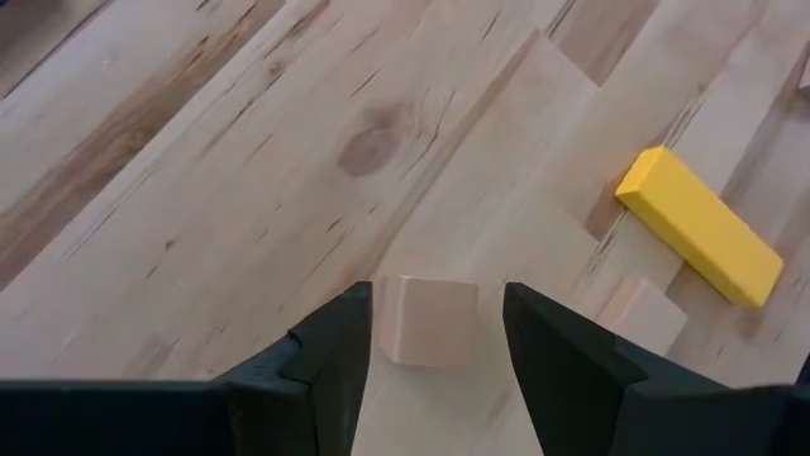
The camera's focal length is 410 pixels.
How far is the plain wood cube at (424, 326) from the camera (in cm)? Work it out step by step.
Actual size ≈ 3.1 cm
Endpoints: (422, 365), (427, 279)
Apparent size = sqrt((427 - 422)^2 + (365 - 279)^2) = 86 px
Distance from the camera = focal length * actual size / apparent size = 410 * 3.1 / 86 = 14.8 cm
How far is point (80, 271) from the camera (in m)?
0.143
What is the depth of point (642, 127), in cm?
20.6
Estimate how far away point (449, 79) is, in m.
0.183
